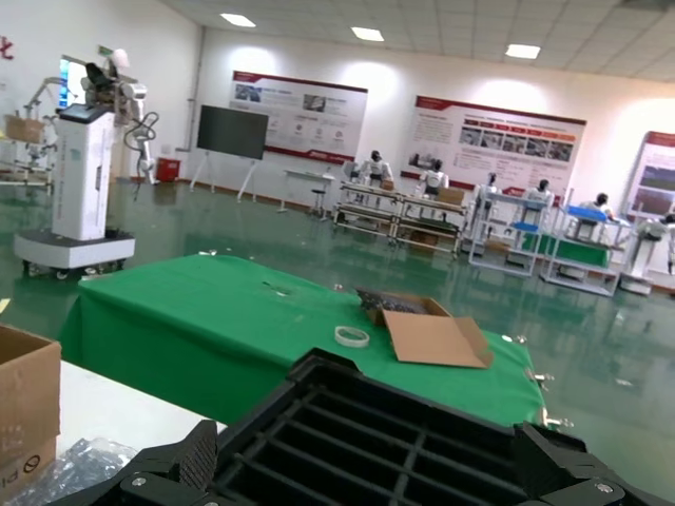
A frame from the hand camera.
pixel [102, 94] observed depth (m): 2.94
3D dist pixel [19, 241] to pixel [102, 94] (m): 1.18
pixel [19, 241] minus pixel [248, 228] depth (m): -2.97
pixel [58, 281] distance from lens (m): 2.79
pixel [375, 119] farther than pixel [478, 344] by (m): 6.24
